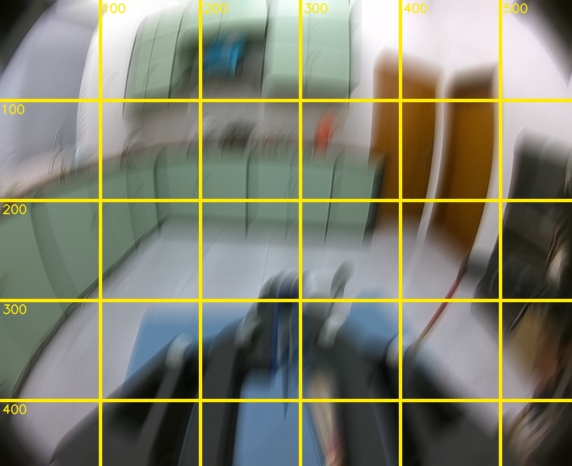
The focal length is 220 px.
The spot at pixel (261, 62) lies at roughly 1.8 m from the camera.
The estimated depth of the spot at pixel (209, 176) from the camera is 1.8 m.
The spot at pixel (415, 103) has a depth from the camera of 1.9 m.
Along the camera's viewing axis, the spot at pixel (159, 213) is 1.9 m out.
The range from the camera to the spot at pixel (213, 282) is 1.3 m.
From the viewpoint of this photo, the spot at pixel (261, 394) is 0.3 m away.
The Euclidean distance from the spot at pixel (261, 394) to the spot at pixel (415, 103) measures 2.9 m.
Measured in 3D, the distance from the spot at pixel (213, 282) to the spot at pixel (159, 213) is 1.1 m.
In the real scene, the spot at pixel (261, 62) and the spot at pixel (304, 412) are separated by 2.6 m, point to point.
